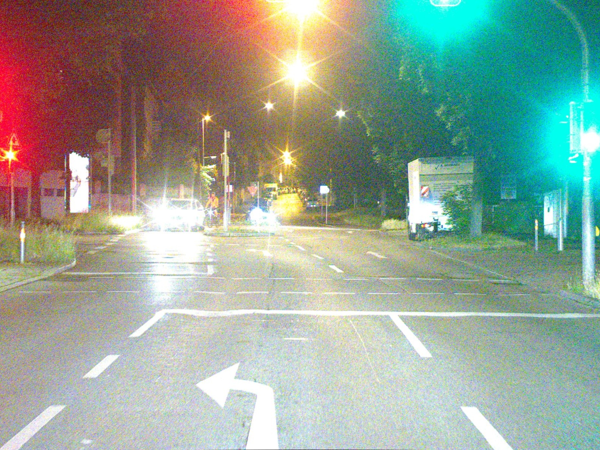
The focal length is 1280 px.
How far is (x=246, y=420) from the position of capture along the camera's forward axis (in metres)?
8.94

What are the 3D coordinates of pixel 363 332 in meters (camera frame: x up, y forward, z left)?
(-1.21, 14.67, -0.72)

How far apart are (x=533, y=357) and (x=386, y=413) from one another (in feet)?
11.8

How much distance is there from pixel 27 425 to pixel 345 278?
54.9ft

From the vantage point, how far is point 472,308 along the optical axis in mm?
18063

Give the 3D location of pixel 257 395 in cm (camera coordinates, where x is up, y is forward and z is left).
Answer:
(-131, 997, 33)

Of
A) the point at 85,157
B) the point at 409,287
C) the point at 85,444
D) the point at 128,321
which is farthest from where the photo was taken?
the point at 85,157

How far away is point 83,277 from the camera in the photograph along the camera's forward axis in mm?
24891

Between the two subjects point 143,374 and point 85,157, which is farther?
point 85,157

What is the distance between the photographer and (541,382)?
10.8 meters

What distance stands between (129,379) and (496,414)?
3210 millimetres

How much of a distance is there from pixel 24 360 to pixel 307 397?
3254 millimetres

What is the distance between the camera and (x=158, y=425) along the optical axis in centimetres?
868

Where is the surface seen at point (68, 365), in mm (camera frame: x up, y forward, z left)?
(-1254, 11569, 2087)

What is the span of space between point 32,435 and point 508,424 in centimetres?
318

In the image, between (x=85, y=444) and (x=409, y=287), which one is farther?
(x=409, y=287)

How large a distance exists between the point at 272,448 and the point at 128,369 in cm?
382

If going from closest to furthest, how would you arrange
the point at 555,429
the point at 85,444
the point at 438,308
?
the point at 85,444
the point at 555,429
the point at 438,308

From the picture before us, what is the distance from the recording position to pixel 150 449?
7.89 metres

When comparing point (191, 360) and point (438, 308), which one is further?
point (438, 308)

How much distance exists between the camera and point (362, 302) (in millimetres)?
19079

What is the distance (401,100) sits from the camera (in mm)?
56605

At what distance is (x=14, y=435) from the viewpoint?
322 inches
